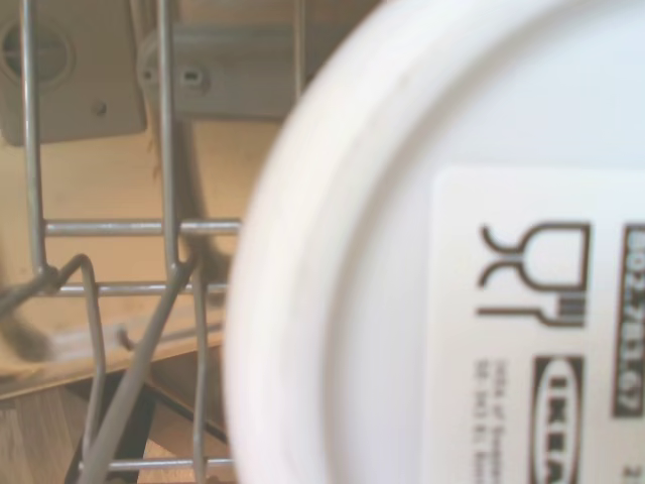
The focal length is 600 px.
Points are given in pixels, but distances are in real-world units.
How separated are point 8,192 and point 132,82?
9.6cm

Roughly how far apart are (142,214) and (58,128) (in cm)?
7.0

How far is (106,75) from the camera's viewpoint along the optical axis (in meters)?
0.348

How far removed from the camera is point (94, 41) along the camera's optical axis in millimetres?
340

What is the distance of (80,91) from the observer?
0.350 m

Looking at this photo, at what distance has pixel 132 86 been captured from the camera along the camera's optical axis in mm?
354

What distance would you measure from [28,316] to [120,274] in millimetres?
64

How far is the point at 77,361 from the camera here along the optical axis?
0.406m

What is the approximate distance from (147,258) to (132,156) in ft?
0.213

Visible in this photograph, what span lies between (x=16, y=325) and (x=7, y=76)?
156 mm

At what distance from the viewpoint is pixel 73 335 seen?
15.70 inches

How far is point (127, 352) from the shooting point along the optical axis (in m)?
0.405

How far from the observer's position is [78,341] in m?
0.401

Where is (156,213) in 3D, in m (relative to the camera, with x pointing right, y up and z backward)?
(-0.113, 0.021, -0.390)

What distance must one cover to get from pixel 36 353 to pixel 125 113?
0.168 m

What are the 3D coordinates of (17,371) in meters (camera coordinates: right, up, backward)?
(-0.204, -0.082, -0.396)

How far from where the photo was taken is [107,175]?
0.377 meters

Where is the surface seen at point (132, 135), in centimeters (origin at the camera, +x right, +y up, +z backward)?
(-12.1, 6.7, -37.0)
